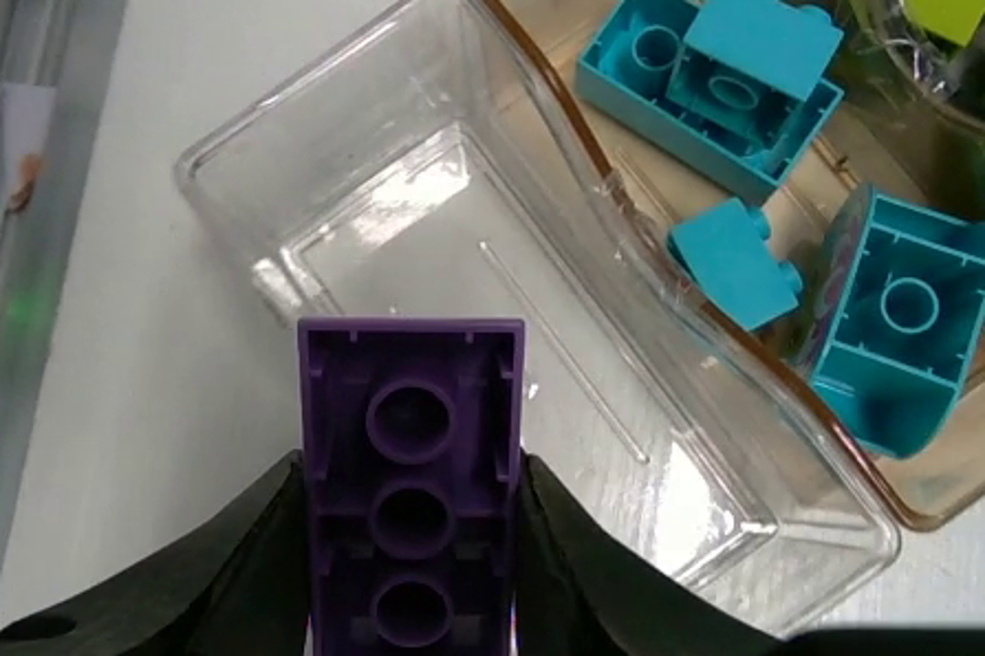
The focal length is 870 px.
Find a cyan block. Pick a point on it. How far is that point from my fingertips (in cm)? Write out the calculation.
Where the fingertips would meet: at (415, 474), depth ~ 14.9 cm
Cyan block: at (719, 245), depth ~ 21.3 cm
Ahead = object depth - fingertip depth = 21.3 - 14.9 = 6.4 cm
Right of the fingertips ~ 7.2 cm
Down from the fingertips ~ -4.9 cm
Distance = sqrt(ahead**2 + right**2 + down**2) = sqrt(6.4**2 + 7.2**2 + (-4.9)**2) = 10.8 cm
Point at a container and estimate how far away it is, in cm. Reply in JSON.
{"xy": [448, 194], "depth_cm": 25.5}
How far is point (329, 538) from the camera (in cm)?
14.1
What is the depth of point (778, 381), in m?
0.182
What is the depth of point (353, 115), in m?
0.223
